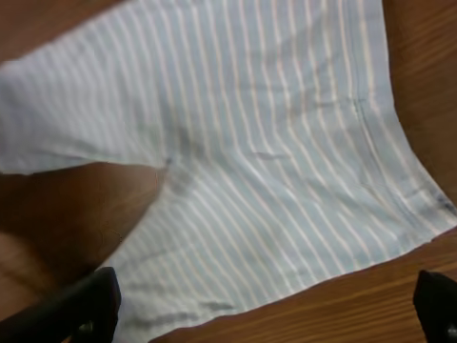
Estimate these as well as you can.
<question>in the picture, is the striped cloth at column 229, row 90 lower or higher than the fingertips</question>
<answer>higher</answer>
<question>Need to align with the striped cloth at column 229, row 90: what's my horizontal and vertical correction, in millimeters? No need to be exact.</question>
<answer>left: 30 / up: 35</answer>
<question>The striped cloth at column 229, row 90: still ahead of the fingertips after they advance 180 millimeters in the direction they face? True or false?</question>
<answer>false</answer>
